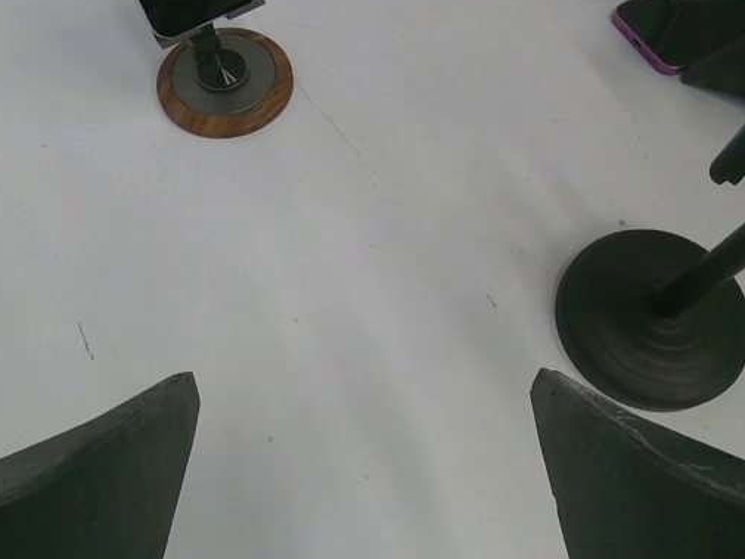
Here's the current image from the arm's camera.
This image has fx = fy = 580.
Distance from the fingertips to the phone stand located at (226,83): 12.1 inches.
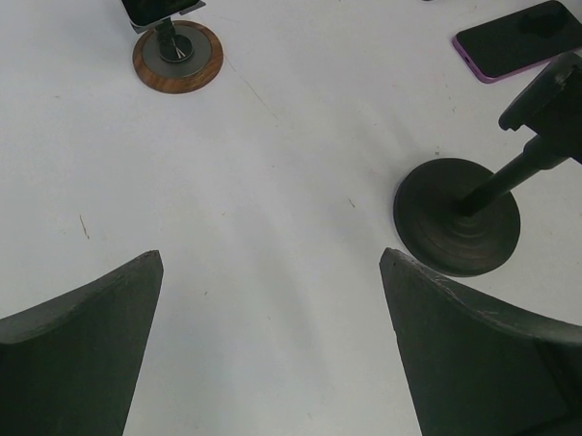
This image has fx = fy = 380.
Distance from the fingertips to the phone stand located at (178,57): 12.1 inches.
